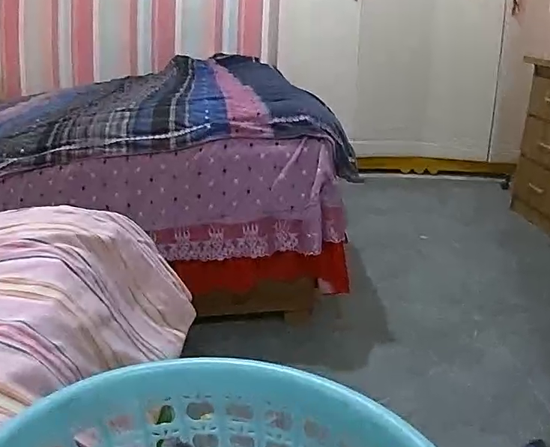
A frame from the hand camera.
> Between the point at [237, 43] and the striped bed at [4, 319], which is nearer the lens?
Closer: the striped bed at [4, 319]
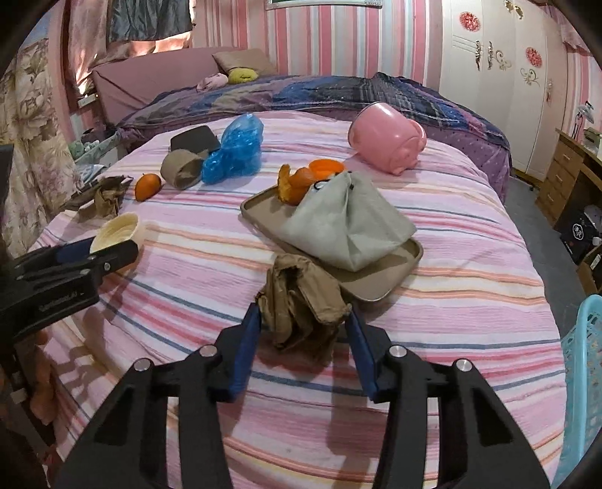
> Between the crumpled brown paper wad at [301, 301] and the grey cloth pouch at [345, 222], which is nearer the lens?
Closer: the crumpled brown paper wad
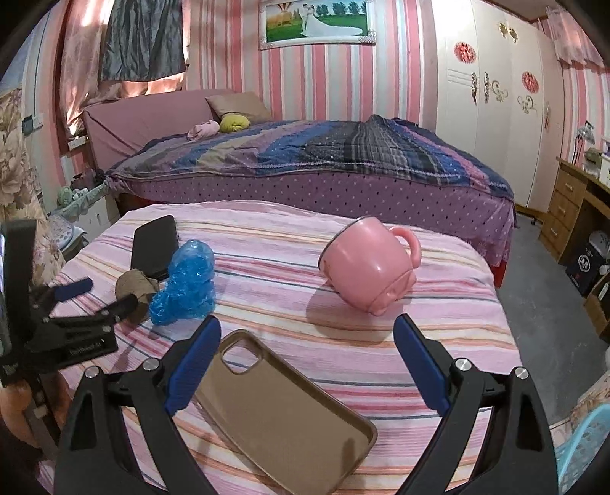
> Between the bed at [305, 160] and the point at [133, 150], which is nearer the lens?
Closer: the bed at [305, 160]
